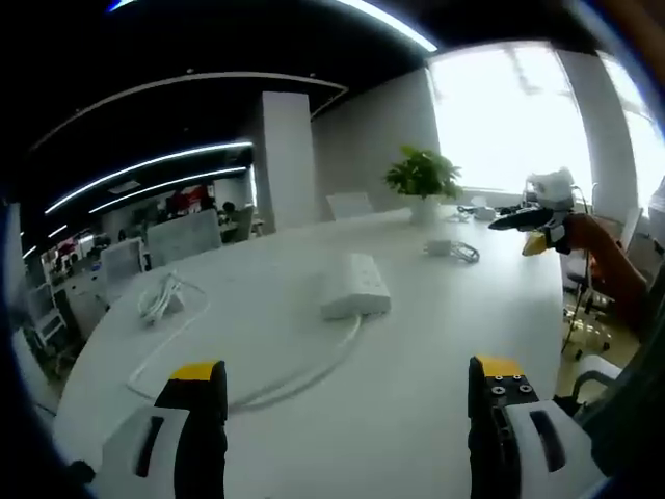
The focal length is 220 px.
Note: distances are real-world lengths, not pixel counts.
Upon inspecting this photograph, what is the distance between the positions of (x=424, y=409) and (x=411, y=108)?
8.751 ft

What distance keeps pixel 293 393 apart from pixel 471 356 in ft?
0.561

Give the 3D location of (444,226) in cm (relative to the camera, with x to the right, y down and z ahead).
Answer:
(40.6, -12.4, 78.6)

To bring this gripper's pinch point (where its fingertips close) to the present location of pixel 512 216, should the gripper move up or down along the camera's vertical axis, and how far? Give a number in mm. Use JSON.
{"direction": "up", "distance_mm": 134}

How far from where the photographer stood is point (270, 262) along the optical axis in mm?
530

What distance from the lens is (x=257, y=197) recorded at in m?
3.002

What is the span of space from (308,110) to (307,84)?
430 millimetres

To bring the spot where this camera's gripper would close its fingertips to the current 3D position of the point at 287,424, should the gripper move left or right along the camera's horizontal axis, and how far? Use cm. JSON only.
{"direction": "left", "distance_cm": 3.8}

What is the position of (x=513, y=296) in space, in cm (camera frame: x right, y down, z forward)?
(26.1, 5.8, 25.1)

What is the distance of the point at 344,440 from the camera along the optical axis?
0.115 meters

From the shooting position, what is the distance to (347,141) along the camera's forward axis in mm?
2742

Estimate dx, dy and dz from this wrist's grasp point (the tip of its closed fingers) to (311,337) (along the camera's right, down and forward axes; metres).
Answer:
(-0.030, 0.040, 0.114)

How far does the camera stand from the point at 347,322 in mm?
261

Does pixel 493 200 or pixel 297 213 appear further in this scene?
pixel 297 213

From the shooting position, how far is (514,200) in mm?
1550

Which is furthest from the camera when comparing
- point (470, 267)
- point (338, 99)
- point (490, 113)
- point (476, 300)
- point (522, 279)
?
point (338, 99)

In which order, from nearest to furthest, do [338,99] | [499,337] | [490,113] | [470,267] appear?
1. [499,337]
2. [470,267]
3. [490,113]
4. [338,99]

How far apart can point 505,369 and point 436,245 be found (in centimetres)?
44.5

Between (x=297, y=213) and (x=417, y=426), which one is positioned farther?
(x=297, y=213)

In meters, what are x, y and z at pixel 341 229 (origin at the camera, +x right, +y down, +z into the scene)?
(0.005, -0.112, 0.856)

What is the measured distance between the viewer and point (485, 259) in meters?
0.407

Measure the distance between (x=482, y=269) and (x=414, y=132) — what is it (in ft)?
7.500

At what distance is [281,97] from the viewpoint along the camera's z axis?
2.375 m

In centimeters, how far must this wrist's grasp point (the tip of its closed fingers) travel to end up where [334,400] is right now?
7.2

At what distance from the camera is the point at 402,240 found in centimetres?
62.8

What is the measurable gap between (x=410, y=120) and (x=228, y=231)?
7.911ft

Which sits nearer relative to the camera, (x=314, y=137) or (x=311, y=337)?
(x=311, y=337)
